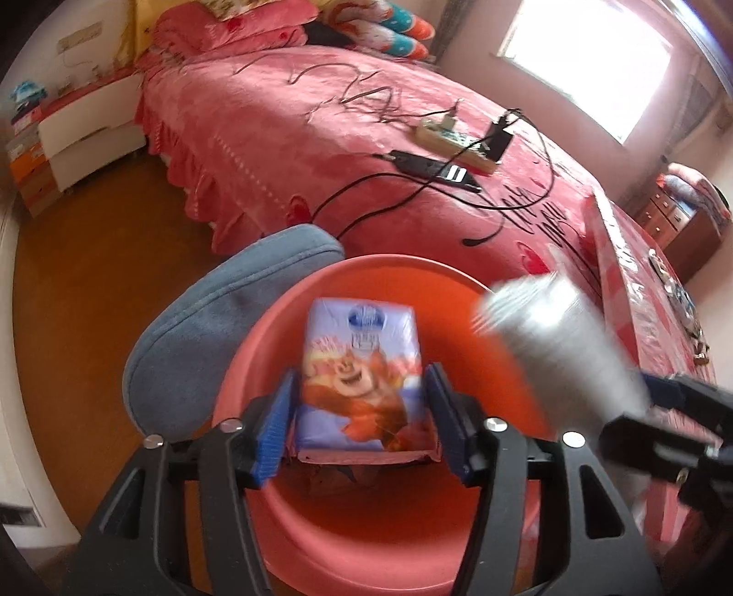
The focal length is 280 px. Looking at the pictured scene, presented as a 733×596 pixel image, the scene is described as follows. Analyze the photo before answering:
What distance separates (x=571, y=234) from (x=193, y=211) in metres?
0.801

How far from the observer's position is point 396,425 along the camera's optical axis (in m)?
0.096

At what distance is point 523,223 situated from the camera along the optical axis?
1.129 feet

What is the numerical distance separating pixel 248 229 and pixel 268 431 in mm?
450

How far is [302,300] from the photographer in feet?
0.502

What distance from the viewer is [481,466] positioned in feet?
0.203

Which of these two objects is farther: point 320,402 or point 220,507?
point 320,402

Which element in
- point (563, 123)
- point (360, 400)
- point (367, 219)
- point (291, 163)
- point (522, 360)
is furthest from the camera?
point (563, 123)

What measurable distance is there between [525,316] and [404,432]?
6.0 cm

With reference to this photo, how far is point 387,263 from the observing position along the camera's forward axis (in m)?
0.186

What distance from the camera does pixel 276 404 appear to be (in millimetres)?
88

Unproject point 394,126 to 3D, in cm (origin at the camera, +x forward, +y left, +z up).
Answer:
(44.9, -5.9, 32.0)

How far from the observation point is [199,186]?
0.508 metres

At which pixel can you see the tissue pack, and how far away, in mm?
(365, 379), 107 mm

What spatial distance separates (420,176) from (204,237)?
0.713 m

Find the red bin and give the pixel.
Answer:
(411, 550)

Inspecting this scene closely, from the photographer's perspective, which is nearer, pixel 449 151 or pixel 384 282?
pixel 384 282

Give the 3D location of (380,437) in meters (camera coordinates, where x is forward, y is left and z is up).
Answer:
(0.093, -0.006, -0.049)

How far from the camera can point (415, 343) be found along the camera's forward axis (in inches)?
4.79
